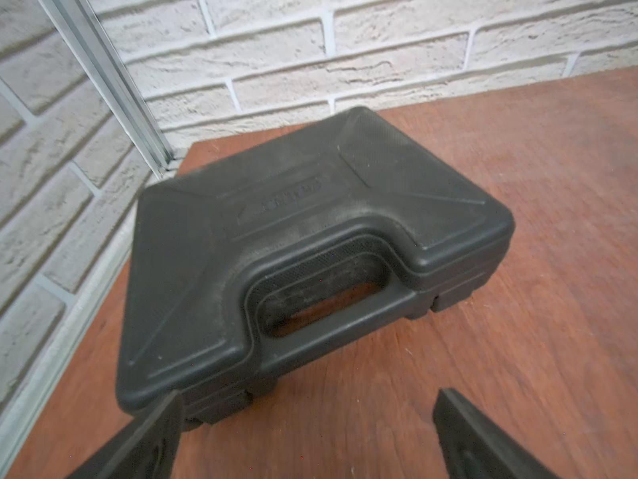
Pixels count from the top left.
How far off is the table @ (556, 290) from whoever took this picture in metres? 0.193
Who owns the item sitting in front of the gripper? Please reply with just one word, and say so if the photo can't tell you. Unknown
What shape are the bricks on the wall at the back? Long rectangles
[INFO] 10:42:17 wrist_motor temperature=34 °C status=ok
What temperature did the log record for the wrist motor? 34 °C
Is it the case that the point at (615, 250) is closer to the camera than the black case @ (307, 232)? no
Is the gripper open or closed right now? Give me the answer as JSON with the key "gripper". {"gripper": "open"}
